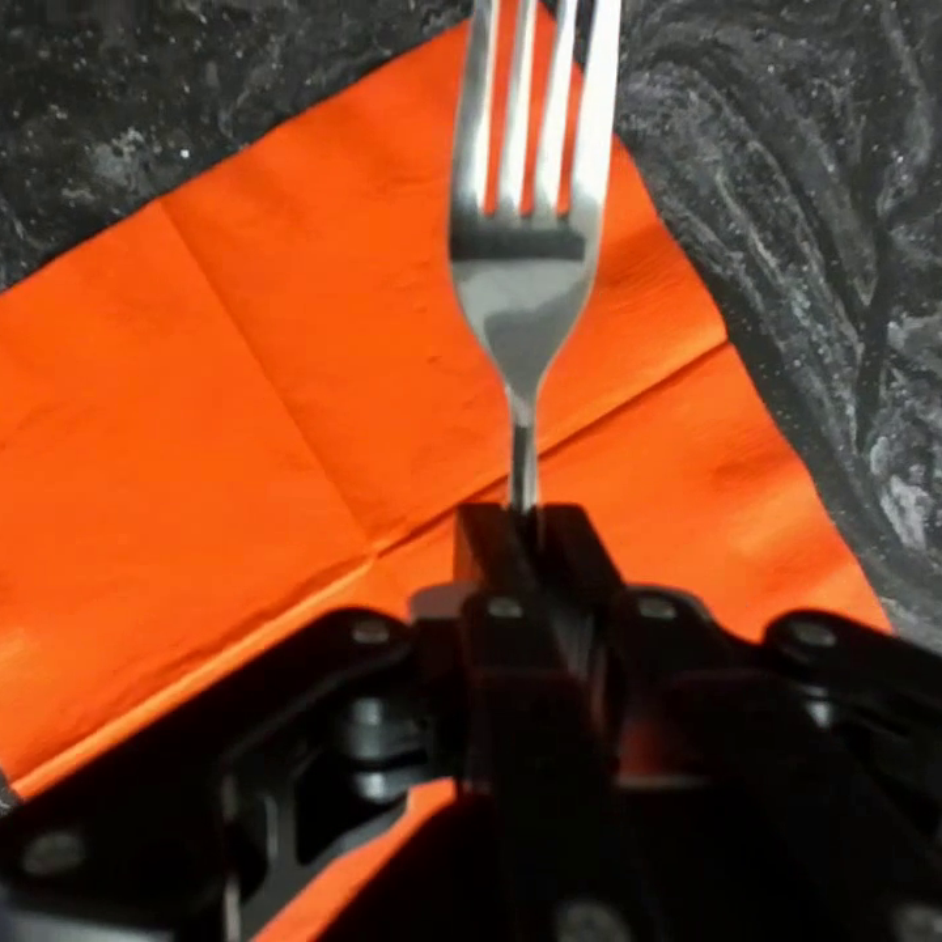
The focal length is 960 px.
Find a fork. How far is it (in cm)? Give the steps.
Position in the image: (520, 246)
Edges: (449, 244), (597, 260)
Apparent size = sqrt((597 - 449)**2 + (260 - 244)**2) = 149 px
Real size ~ 2.7 cm
Depth = focal length * real size / apparent size = 960 * 2.7 / 149 = 17.4 cm
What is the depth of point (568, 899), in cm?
7.2
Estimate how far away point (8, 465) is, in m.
0.28
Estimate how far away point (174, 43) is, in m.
0.27
